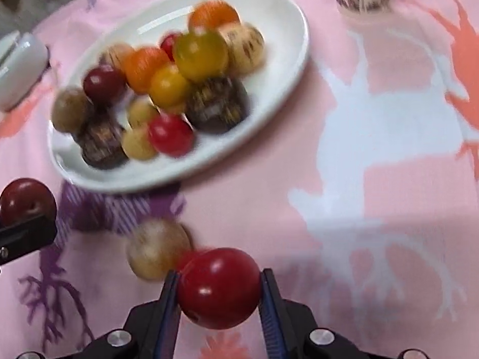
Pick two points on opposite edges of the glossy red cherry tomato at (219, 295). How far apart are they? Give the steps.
True size ≈ 2.9 cm
Edges: (219, 248), (219, 329)
Size in the image = 329 − 248 = 81 px
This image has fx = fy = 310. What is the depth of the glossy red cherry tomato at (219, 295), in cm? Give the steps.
Depth = focal length × true size ÷ size in the image = 310 × 2.9 ÷ 81 = 11.1 cm
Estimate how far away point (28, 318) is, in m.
0.228
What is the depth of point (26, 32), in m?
1.002
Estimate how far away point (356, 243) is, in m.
0.165
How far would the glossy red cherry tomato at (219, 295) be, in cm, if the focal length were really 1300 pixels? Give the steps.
Depth = focal length × true size ÷ size in the image = 1300 × 2.9 ÷ 81 = 46.5 cm
